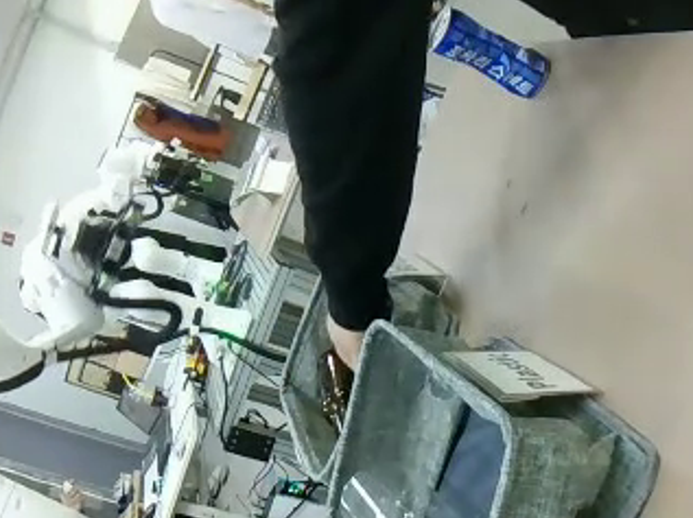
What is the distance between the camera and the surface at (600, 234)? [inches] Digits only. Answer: 24.6
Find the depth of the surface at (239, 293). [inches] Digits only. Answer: 105.1
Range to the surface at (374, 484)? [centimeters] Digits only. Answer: 73.2
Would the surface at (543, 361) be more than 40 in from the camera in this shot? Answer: No
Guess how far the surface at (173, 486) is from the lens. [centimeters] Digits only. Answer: 265.4
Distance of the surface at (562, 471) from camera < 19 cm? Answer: No
